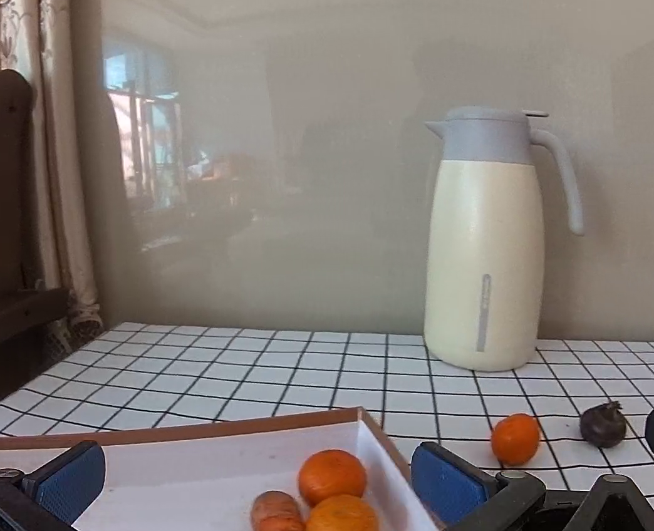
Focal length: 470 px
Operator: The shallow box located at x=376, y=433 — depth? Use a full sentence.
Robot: In this image, the depth of the shallow box located at x=376, y=433 is roughly 29.0 centimetres.
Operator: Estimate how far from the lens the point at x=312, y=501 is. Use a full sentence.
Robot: From the lens, the point at x=312, y=501 is about 25.1 centimetres away.
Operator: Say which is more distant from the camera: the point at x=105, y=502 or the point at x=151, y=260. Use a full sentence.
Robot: For the point at x=105, y=502 versus the point at x=151, y=260, the deeper object is the point at x=151, y=260.
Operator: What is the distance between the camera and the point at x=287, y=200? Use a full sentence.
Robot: The z-distance from the camera to the point at x=287, y=200 is 62.1 centimetres.
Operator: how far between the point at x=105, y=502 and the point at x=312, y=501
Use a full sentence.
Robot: Measured point to point, the point at x=105, y=502 and the point at x=312, y=501 are 14.1 centimetres apart.
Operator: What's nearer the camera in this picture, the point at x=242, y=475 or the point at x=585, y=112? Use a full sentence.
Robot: Looking at the point at x=242, y=475 and the point at x=585, y=112, what sits nearer the lens is the point at x=242, y=475.
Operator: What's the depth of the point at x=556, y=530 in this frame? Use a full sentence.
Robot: The camera is separated from the point at x=556, y=530 by 7.9 centimetres.
